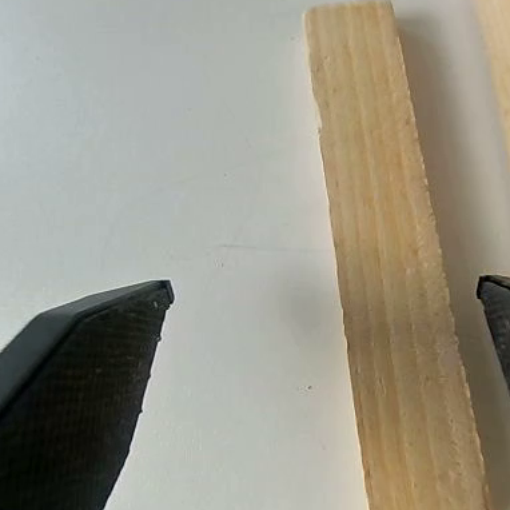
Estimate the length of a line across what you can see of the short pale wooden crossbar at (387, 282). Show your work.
Physical span ≈ 2.8 cm
Edges: (339, 289), (445, 274)
Apparent span = √((445 - 339)² + (289 - 274)²) = 107 px
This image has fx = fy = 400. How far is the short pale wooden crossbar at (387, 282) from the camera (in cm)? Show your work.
Distance = focal length · physical span / apparent span = 400 · 2.8 / 107 = 10.5 cm
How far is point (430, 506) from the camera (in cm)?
9.7
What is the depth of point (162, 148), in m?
0.134
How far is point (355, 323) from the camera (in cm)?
10.7
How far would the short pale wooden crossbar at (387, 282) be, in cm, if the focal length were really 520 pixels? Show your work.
Distance = focal length · physical span / apparent span = 520 · 2.8 / 107 = 13.6 cm
